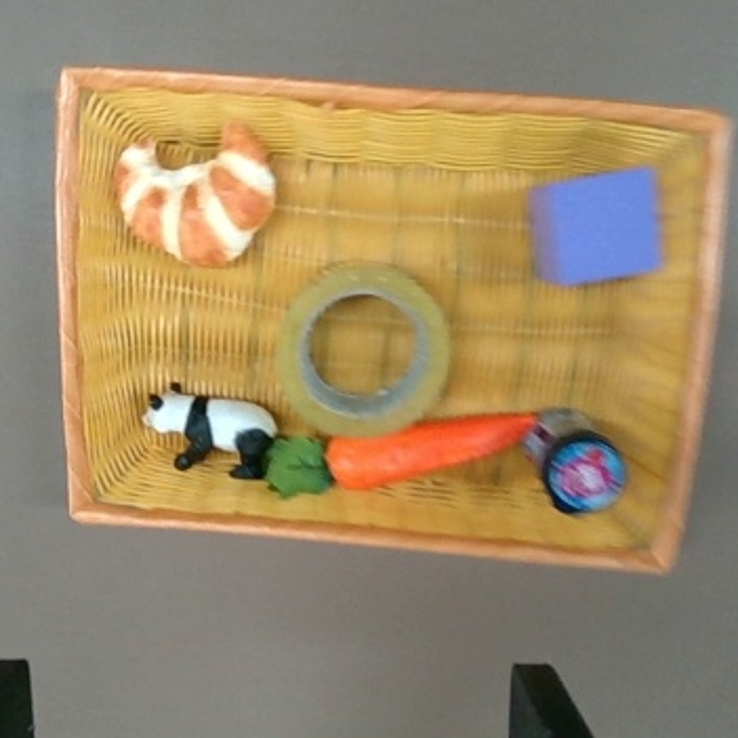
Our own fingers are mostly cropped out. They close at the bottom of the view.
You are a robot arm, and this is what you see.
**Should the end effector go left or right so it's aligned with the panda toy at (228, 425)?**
The panda toy at (228, 425)? left.

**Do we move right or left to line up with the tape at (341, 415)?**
right

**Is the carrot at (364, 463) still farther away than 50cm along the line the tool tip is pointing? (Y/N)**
N

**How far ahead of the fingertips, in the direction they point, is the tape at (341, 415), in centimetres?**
The tape at (341, 415) is 37.2cm ahead.

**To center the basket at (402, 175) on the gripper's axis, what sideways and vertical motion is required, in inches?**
Shift 2.5in to the right and 7.1in up.

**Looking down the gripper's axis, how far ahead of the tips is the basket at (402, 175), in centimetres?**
39.6cm from the fingertips.

